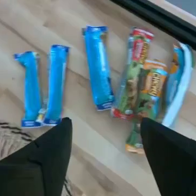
The distance from the fingertips to the loose Granola Bars at 141,87 is 6.0 inches.
